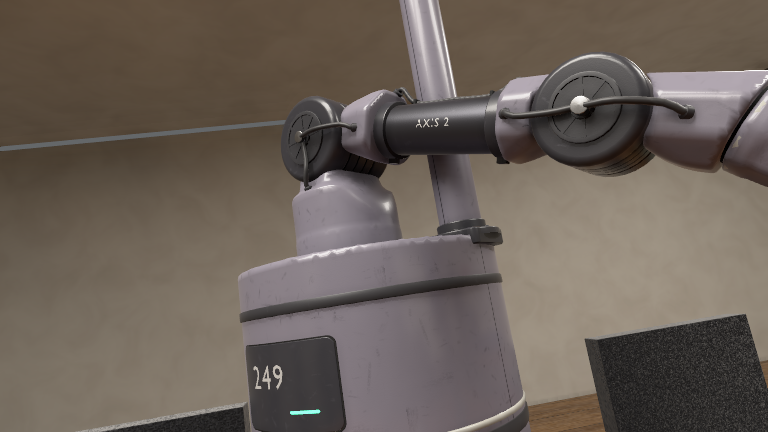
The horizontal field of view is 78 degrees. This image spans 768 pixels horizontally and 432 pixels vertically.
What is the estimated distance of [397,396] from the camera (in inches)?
17.73

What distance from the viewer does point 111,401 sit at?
159.74 inches

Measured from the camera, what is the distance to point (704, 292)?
16.051ft

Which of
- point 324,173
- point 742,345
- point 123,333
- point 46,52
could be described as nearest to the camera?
point 324,173

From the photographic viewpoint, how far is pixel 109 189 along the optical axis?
4.43 m

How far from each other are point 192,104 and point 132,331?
6.805 feet

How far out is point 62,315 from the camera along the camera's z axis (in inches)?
163.57

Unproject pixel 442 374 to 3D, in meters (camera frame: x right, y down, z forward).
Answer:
(0.058, 0.156, 0.464)

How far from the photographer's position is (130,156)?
14.805 feet

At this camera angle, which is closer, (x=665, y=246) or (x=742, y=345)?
(x=742, y=345)

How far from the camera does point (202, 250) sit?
14.457ft

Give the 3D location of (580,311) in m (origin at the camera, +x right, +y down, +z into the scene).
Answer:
(1.956, 0.951, 4.699)

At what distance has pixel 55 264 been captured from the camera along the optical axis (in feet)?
13.90

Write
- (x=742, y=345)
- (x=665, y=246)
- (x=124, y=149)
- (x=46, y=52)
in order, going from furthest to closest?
(x=665, y=246), (x=124, y=149), (x=46, y=52), (x=742, y=345)

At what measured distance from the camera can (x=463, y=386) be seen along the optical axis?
1.544 ft

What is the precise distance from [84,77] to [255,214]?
1.76 m

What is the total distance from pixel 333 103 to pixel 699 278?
5.53 m

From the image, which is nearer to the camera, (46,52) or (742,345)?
(742,345)

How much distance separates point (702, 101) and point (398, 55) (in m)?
3.65

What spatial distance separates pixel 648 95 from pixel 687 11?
4.38 metres

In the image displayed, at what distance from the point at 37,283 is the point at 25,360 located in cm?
65.5

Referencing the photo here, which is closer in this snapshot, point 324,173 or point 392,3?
point 324,173

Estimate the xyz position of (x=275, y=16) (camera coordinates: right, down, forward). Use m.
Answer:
(-0.707, -1.301, 3.078)
